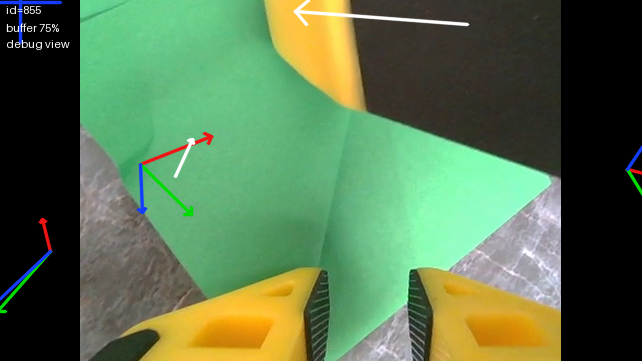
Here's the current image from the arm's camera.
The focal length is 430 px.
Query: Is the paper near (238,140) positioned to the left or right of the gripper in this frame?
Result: left
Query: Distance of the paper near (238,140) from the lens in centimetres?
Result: 9.6 centimetres
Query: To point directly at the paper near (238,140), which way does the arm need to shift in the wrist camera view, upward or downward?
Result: up
